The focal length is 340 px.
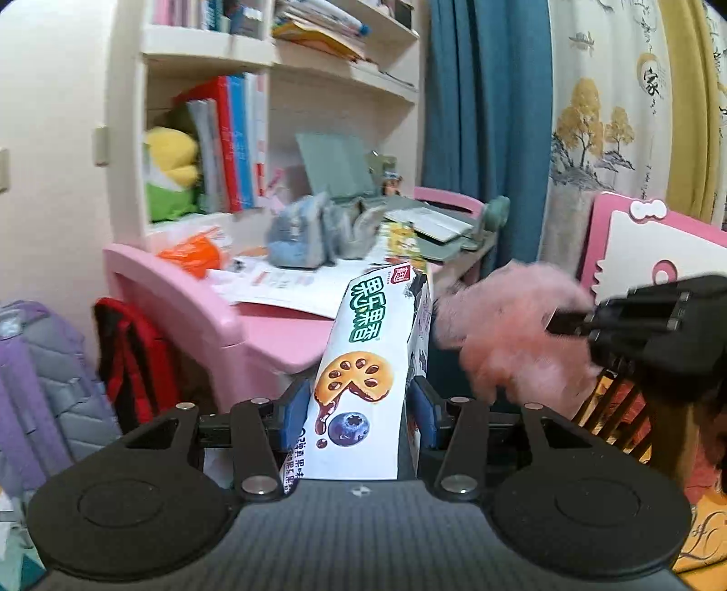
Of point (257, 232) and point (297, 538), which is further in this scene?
point (257, 232)

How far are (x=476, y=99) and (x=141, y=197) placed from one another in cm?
116.7

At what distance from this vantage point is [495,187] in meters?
1.162

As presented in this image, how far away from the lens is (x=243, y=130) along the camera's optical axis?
1.866 feet

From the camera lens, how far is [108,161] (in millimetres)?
513

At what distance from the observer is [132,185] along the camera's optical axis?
46.2 cm

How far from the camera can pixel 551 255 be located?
1.106 meters

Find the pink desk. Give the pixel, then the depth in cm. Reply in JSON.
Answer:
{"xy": [268, 328], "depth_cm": 40.8}

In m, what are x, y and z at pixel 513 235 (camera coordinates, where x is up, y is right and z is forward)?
(0.253, 0.576, 1.172)

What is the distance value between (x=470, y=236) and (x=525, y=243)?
497mm

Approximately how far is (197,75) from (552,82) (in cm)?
111.8

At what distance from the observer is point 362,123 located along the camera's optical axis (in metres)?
1.188

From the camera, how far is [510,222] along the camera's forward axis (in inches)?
46.29

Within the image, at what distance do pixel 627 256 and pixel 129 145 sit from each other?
54.96 inches

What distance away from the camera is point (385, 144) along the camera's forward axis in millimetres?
1284

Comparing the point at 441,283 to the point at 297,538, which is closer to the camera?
the point at 297,538

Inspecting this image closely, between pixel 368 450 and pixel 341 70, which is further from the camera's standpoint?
pixel 341 70

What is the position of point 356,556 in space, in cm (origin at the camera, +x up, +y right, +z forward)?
(-3.9, -0.1, 4.2)
